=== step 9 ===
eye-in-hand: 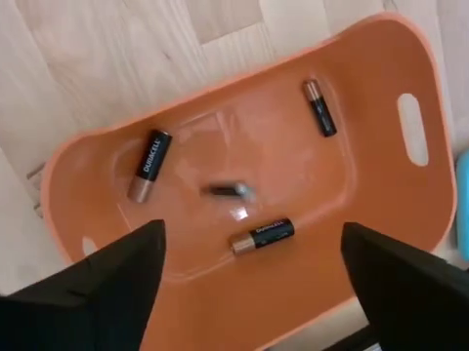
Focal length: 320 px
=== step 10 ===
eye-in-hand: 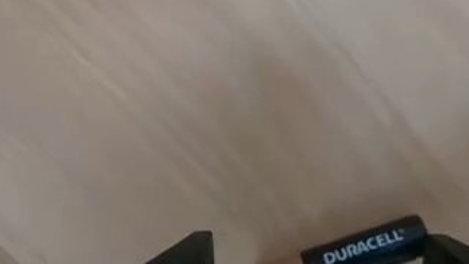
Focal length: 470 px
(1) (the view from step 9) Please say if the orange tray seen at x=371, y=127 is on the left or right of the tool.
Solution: right
